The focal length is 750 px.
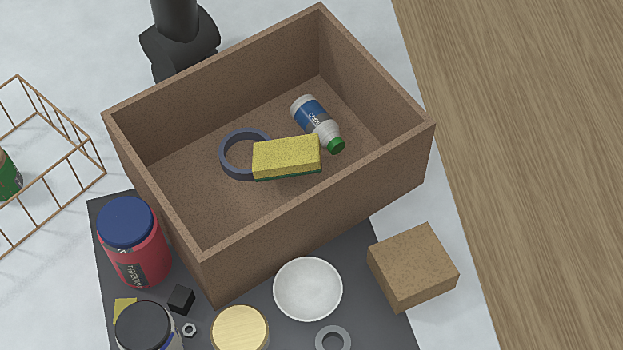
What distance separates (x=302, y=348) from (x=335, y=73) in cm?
48.0

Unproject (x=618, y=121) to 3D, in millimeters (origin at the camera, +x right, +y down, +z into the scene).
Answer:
(877, -154, 2150)

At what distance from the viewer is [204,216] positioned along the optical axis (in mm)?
1216

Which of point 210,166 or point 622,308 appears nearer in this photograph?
point 210,166

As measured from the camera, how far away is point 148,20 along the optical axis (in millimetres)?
1450

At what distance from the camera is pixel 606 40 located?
2311 millimetres

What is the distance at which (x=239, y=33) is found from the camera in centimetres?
142.9

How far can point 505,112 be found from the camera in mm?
2172

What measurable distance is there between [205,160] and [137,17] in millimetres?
367

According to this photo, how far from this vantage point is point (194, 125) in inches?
49.63

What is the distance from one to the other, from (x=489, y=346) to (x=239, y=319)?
36.8cm

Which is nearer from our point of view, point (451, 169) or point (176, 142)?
point (176, 142)

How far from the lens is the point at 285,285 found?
114.1 cm

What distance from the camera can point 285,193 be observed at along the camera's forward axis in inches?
48.66

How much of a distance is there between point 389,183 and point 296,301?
23.1cm

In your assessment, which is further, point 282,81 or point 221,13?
point 221,13

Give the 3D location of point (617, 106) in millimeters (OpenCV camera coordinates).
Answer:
(885, -198, 2177)
